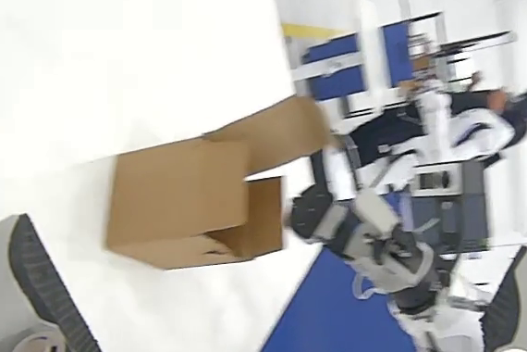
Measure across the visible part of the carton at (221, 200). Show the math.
Actual size: about 10.6 cm
Endpoints: (200, 136), (241, 261)
Apparent size = sqrt((241 - 200)^2 + (261 - 136)^2) = 132 px
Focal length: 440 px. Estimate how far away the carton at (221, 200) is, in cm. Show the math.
Depth = focal length * actual size / apparent size = 440 * 10.6 / 132 = 35.3 cm
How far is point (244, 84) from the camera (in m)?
0.622
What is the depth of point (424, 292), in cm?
42.1
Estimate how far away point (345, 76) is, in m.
3.140
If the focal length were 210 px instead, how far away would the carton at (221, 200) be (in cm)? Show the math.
Depth = focal length * actual size / apparent size = 210 * 10.6 / 132 = 16.9 cm
